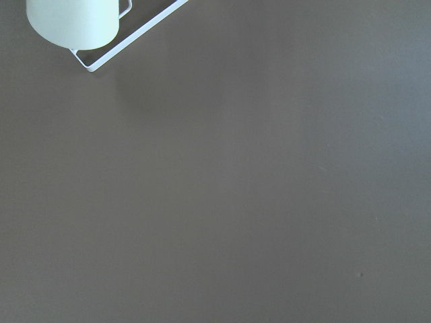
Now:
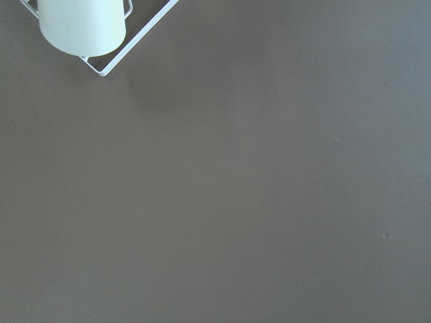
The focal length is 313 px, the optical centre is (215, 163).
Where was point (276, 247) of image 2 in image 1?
[246, 274]
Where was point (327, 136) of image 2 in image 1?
[314, 166]
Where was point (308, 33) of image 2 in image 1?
[308, 58]
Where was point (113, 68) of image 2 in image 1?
[102, 65]
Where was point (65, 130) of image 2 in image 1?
[42, 122]
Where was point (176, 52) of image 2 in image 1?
[170, 57]
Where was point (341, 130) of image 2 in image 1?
[328, 161]
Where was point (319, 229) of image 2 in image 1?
[293, 261]
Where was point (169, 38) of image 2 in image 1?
[165, 43]
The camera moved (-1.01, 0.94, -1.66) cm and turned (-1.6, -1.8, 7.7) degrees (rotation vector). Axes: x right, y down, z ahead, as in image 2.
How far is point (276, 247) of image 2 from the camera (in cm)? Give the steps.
Same point in image 1: (246, 274)
Lens distortion: small
With the camera's turn undone = (246, 274) rotated by (1.6, 1.8, -7.7) degrees = (270, 259)
Disparity in y = 259 - 247 = 12 px
Pixels from centre = 259 - 163 = 96 px
Depth = (focal length × move down - pixels from centre × move ahead) / disparity = (313 × 0.94 - 96 × (-1.66)) / 12 = (294.22 - (-159.36)) / 12 = 453.58 / 12 = 37.8 cm
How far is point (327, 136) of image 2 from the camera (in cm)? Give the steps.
Same point in image 1: (314, 166)
Lens distortion: small
With the camera's turn undone = (314, 166) rotated by (1.6, 1.8, -7.7) degrees = (324, 143)
Disparity in y = 143 - 136 = 7 px, too small to triangulate
Depth ≈ 39.8 cm
